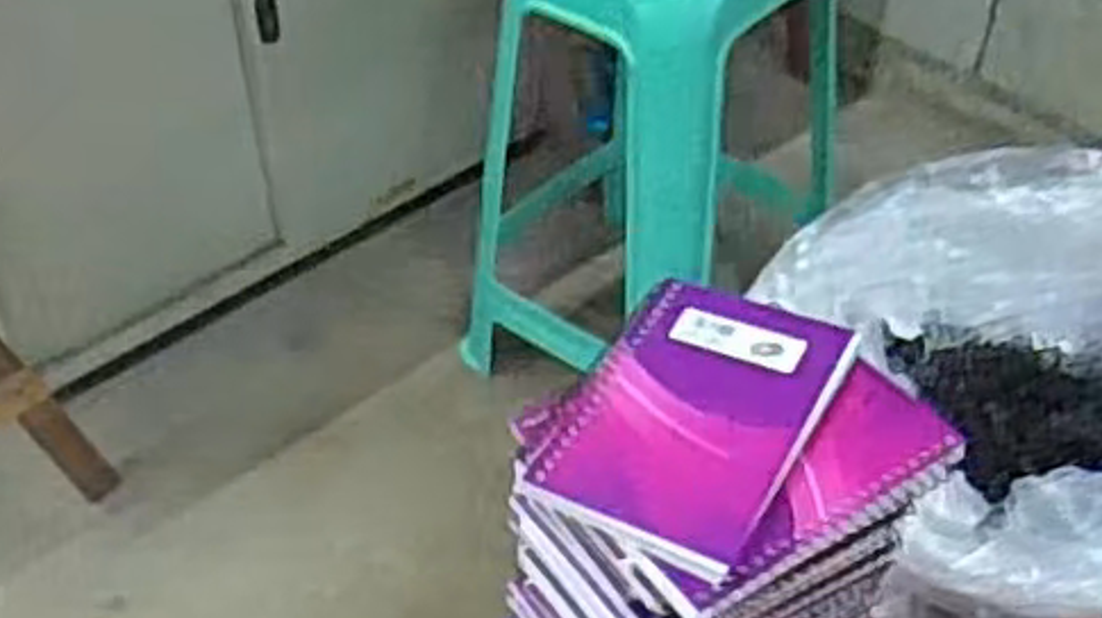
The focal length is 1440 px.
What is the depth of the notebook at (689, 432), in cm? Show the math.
Edge pixels: (754, 301), (618, 539)
True size ≈ 10.2 cm
Apparent size = √((754 − 618)² + (539 − 301)²) = 274 px
Distance = focal length × true size ÷ apparent size = 1440 × 10.2 ÷ 274 = 53.6 cm
